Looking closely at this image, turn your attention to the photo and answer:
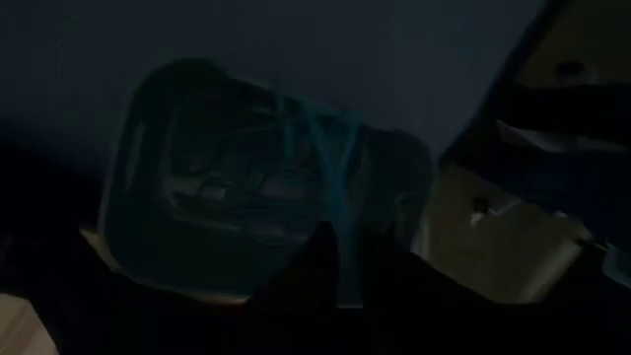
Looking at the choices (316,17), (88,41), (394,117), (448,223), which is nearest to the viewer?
(88,41)

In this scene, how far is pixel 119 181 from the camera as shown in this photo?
0.137m

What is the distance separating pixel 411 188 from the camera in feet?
0.586

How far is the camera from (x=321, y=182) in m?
0.199

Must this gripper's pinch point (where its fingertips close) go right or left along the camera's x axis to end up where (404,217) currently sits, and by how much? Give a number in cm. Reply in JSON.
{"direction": "right", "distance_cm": 4.0}

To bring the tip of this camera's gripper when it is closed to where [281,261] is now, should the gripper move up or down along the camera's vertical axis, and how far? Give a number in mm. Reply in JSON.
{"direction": "down", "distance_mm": 29}

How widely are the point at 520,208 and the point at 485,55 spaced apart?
4.459 ft

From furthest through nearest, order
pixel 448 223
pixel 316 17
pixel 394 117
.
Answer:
pixel 448 223 > pixel 394 117 > pixel 316 17

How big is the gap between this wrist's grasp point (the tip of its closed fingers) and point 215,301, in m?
0.080

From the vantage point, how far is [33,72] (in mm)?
153

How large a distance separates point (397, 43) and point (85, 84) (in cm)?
17.7

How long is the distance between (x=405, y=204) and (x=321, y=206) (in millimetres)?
53

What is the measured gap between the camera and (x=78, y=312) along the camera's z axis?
0.117m

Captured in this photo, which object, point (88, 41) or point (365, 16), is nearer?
point (88, 41)

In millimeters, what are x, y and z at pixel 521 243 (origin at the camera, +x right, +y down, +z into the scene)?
(914, 280, 1424)

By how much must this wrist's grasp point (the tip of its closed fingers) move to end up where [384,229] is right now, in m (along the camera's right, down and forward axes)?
(0.030, 0.011, 0.086)

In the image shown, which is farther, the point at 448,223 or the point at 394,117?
the point at 448,223

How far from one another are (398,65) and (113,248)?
186mm

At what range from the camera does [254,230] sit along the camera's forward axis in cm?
19.8

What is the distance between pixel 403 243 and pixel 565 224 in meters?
1.665

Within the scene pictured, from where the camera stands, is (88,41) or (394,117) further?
(394,117)

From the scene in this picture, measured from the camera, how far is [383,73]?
20.4cm

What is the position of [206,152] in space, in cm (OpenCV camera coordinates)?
(-6.4, -1.6, 18.3)

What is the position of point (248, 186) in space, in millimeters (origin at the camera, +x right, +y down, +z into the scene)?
(-42, 4, 193)

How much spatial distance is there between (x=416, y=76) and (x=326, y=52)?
6.4cm

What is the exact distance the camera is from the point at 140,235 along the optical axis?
0.495ft

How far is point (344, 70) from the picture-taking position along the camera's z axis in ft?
0.644
